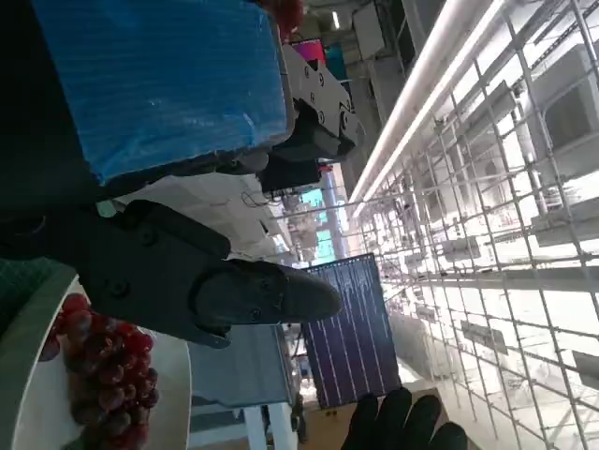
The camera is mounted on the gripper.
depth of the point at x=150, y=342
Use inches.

Roughly 13.2 inches.

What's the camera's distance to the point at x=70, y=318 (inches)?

About 11.2 inches.

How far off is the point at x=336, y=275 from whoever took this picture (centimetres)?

Roughly 152.4 centimetres.

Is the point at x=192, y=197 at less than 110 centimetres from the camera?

no

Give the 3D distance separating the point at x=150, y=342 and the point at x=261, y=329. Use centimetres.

I'd say 87.8 centimetres.

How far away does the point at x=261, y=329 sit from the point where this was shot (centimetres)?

The depth is 118.4 centimetres.

